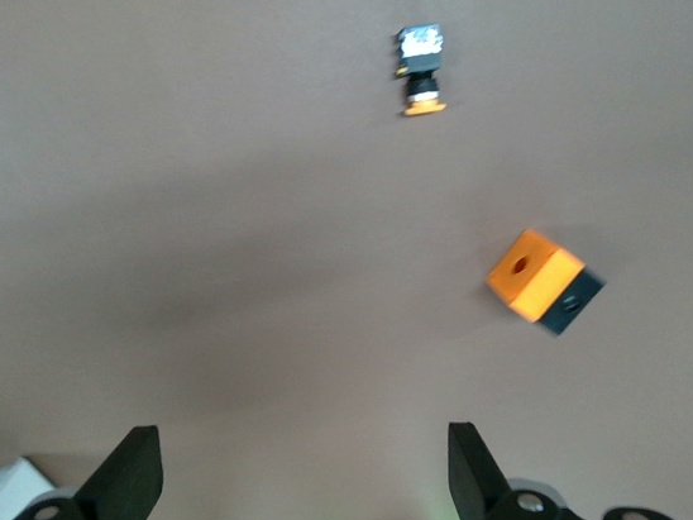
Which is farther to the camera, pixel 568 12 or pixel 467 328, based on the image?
pixel 467 328

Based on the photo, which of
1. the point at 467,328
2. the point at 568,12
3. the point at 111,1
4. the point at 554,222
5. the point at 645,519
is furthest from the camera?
the point at 467,328

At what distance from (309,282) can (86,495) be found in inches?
16.73

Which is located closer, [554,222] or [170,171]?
[170,171]

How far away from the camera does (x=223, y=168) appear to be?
491 millimetres

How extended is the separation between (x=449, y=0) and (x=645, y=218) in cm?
31.5

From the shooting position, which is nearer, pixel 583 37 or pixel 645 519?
pixel 645 519

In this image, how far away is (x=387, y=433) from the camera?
60.7cm

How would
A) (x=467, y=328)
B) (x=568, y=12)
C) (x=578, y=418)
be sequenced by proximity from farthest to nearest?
(x=578, y=418)
(x=467, y=328)
(x=568, y=12)

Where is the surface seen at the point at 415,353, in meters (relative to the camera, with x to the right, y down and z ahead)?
(0.080, 0.109, 0.574)

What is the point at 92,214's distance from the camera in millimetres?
497

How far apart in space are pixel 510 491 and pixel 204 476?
0.58m

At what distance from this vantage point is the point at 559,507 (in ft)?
0.34

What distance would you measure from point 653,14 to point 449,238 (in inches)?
11.36

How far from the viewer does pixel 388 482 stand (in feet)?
2.08

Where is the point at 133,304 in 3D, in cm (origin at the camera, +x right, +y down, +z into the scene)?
(-23.4, 4.9, 53.1)

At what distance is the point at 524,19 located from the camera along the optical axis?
46.5cm

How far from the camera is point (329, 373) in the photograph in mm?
575

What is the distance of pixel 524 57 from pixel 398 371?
363mm

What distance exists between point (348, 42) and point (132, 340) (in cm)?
39.3

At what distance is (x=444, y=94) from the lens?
48.2 cm

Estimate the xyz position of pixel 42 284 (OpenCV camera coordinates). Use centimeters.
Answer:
(-32.7, 2.6, 51.6)

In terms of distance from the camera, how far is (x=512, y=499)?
10.5 cm
